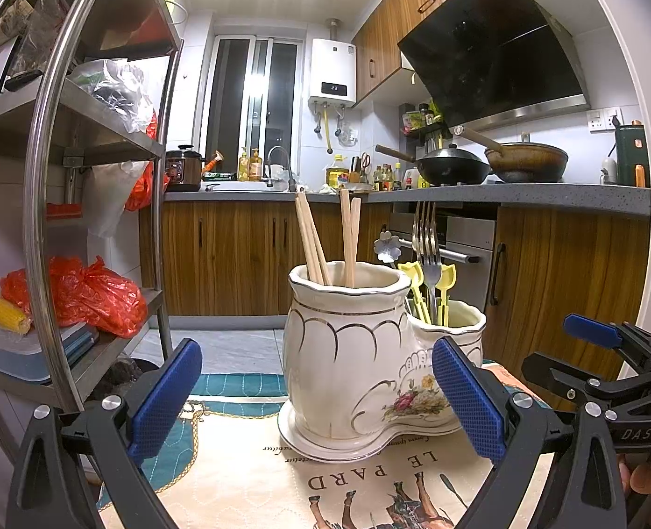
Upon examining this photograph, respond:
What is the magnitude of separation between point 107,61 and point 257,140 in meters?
1.854

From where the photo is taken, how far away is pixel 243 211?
148.0 cm

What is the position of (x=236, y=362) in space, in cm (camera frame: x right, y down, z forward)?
(-42.1, 46.6, 126.6)

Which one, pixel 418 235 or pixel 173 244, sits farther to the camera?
pixel 173 244

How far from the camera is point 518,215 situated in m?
0.541

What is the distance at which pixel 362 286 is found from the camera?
23.4cm

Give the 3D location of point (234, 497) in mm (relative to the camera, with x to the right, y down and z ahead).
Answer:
(-62, 167, 147)

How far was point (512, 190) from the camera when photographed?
1.722 feet

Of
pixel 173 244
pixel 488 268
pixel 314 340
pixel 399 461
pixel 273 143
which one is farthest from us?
pixel 273 143

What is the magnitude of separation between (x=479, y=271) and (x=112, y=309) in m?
0.851

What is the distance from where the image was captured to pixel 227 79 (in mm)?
1893

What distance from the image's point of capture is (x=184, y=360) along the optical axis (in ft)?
0.312

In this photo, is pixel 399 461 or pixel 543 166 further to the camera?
pixel 543 166

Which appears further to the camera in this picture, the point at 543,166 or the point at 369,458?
the point at 543,166

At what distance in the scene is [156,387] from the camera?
0.244 ft

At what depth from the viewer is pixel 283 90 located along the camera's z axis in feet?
6.697

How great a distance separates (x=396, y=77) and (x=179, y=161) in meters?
1.360

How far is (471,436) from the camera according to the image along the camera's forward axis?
7.3cm

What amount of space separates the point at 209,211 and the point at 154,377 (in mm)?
1500

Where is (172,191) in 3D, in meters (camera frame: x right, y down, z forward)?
(-0.856, -0.411, 1.418)

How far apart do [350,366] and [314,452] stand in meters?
0.085

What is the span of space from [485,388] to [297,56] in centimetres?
265.8

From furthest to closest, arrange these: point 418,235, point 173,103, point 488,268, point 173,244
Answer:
1. point 173,103
2. point 173,244
3. point 488,268
4. point 418,235
